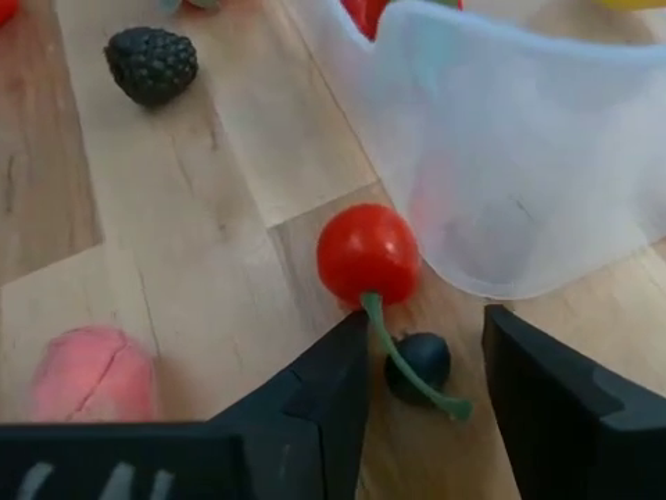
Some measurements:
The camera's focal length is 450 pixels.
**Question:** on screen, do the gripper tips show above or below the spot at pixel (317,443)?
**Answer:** above

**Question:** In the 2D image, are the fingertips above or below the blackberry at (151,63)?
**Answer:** below

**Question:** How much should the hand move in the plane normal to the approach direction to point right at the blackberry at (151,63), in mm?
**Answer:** left by 84 mm; up by 62 mm

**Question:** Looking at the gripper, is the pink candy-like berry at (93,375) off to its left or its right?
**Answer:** left

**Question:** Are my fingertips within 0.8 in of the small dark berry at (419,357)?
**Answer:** yes

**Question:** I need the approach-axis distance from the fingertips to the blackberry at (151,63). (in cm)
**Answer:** 5.5 cm

